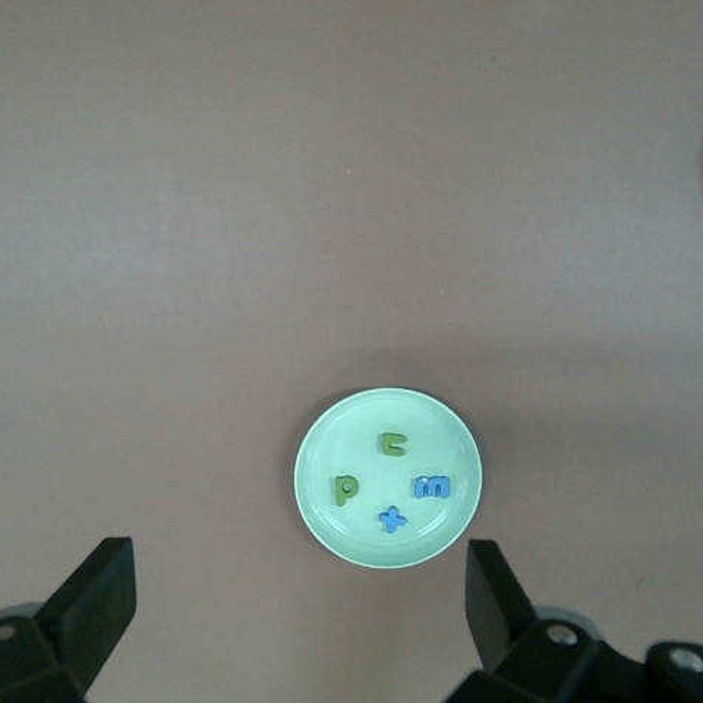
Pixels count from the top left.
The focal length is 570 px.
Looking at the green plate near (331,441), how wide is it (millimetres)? around 201 millimetres
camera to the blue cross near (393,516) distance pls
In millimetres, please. around 621 millimetres
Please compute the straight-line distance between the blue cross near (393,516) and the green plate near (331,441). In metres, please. around 0.107 metres
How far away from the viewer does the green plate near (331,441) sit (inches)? around 24.2 inches
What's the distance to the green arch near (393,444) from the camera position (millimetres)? around 615 millimetres
